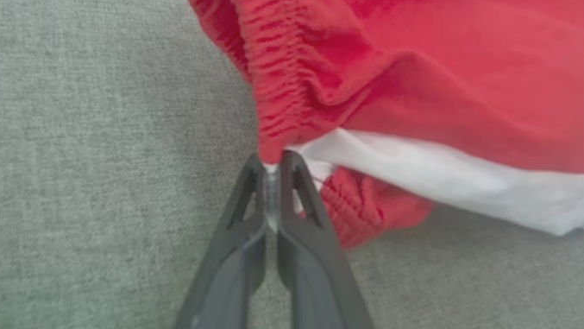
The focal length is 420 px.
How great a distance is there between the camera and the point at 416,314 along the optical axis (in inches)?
5.63

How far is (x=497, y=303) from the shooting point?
162mm

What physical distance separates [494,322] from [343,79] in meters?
0.11

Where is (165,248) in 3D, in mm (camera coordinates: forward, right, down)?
(116, -35, 23)

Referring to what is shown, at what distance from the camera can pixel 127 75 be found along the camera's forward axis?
0.14m

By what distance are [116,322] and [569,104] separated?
0.17 metres

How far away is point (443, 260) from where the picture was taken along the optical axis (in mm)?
160

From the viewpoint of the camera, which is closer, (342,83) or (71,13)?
(342,83)

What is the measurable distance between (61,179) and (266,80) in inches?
2.47

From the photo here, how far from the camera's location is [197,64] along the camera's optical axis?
0.16m

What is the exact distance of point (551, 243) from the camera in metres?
0.19

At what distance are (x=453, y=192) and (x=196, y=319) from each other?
0.301 ft

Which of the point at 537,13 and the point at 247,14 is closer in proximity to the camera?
the point at 247,14

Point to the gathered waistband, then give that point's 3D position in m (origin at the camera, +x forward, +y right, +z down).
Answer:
(267,24), at (0.100, -0.006, -0.034)

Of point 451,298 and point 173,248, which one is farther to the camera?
point 451,298

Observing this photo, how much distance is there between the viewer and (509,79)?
15.6cm

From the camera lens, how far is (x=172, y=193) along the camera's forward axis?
12.4 cm

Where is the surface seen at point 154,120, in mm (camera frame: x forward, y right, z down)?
(135, -45, -14)
